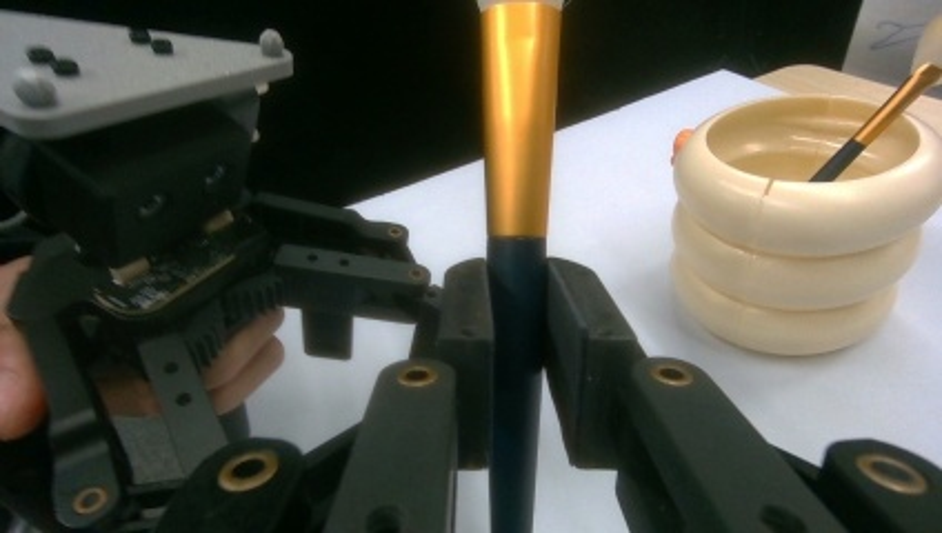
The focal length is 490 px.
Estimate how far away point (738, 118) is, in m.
0.243
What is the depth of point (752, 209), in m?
0.196
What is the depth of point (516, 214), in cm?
8.5
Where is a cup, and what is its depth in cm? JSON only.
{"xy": [796, 249], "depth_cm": 19.5}
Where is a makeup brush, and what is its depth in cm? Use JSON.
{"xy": [872, 129], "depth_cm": 20.8}
